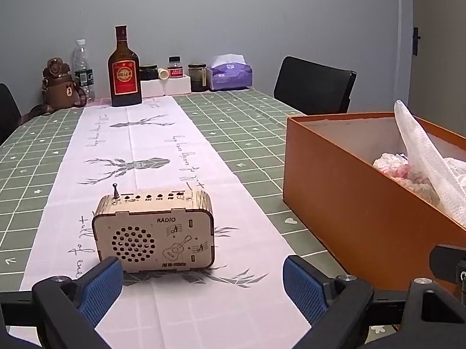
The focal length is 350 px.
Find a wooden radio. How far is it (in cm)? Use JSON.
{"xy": [154, 231], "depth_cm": 31.9}
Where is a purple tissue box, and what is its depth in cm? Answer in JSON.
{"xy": [231, 72], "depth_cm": 117.5}
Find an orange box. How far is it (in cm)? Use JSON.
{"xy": [363, 213], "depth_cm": 29.2}
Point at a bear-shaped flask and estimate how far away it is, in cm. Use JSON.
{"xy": [57, 88], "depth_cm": 103.6}
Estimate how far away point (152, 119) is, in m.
0.872
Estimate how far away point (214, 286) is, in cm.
32.0
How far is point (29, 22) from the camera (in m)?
1.011
